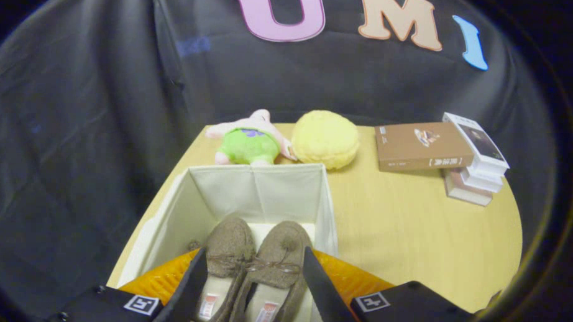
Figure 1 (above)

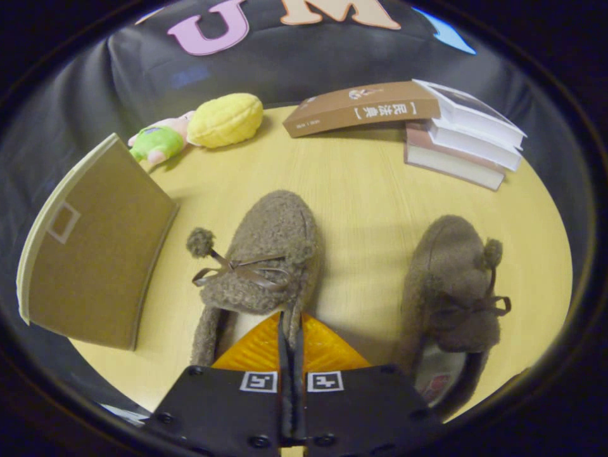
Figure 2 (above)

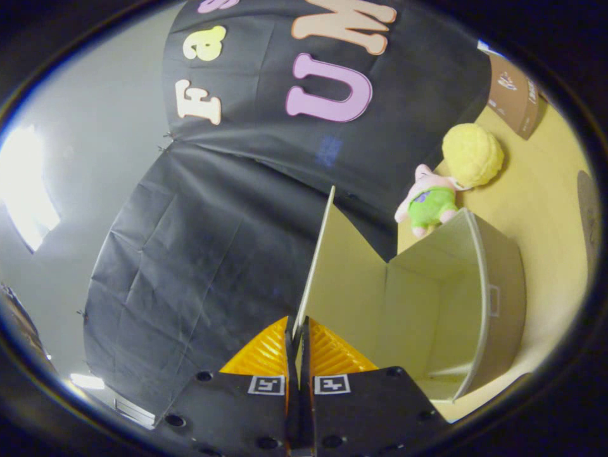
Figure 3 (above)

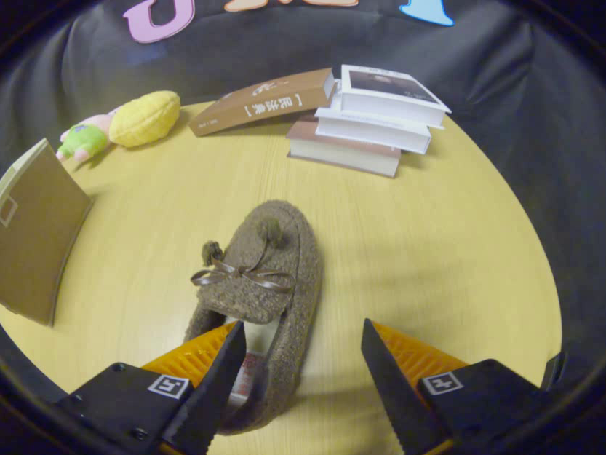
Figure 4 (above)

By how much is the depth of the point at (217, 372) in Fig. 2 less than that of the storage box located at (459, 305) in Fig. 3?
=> 0.224 m
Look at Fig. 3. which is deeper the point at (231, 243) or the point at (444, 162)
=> The point at (231, 243)
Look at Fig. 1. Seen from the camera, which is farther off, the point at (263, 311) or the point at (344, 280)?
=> The point at (263, 311)
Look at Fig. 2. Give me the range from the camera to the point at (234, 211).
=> 0.273 m
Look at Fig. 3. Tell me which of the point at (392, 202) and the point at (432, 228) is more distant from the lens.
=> The point at (392, 202)
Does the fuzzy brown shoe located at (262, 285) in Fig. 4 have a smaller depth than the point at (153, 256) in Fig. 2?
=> Yes
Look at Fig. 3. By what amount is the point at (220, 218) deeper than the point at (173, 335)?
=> 0.269 m
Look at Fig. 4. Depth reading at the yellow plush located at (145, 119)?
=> 0.351 m
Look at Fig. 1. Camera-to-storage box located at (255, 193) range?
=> 0.303 m
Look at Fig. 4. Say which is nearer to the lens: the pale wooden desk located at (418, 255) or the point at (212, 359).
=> The point at (212, 359)
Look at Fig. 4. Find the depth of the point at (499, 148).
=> 0.618 m
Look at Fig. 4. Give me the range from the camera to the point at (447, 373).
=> 0.065 m
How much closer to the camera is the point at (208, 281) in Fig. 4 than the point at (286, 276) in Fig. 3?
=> 0.602 m
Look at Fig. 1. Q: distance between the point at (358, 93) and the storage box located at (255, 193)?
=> 0.613 m
